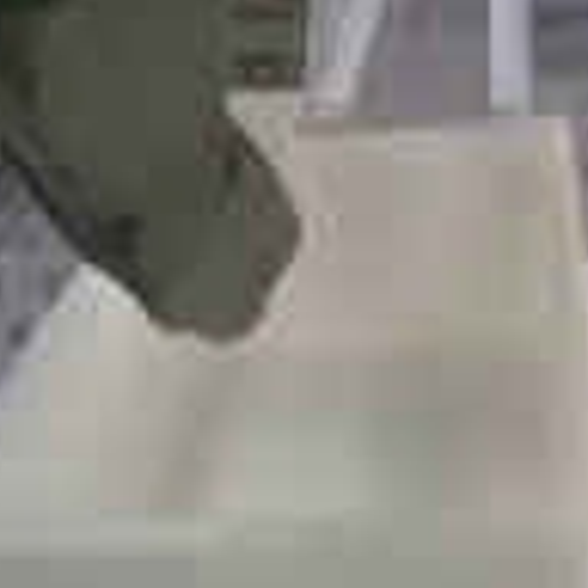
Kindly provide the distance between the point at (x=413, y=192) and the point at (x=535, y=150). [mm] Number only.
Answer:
31
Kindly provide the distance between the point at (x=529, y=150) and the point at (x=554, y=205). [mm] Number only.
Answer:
12
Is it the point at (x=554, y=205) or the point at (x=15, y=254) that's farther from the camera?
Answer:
point at (x=15, y=254)
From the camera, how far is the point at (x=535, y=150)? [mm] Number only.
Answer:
195
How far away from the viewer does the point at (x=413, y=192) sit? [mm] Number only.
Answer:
204
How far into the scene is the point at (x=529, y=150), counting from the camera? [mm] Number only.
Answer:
196
